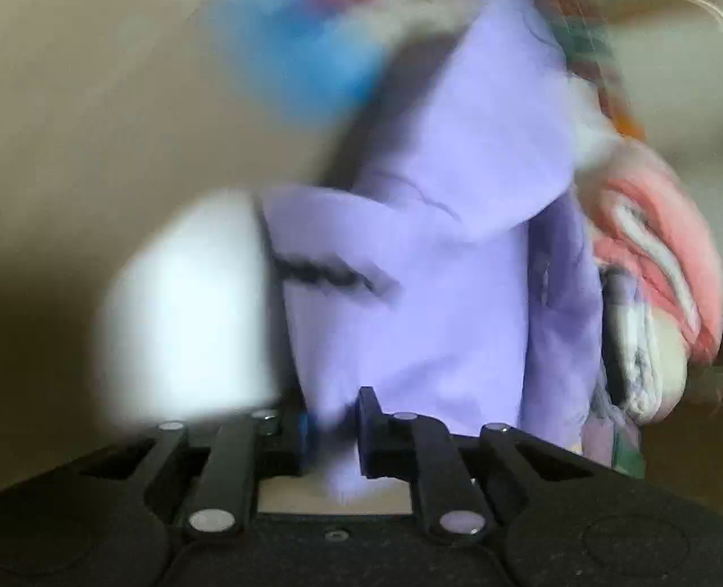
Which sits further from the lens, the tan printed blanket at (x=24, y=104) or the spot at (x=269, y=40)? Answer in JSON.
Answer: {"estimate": "spot at (x=269, y=40)"}
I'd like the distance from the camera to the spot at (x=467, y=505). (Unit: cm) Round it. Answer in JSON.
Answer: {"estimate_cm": 6}
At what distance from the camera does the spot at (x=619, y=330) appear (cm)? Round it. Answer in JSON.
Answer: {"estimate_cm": 60}
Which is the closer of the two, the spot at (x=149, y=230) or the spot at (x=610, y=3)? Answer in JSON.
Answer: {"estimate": "spot at (x=149, y=230)"}
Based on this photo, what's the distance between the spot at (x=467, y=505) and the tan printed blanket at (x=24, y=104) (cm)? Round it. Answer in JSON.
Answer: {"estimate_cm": 15}
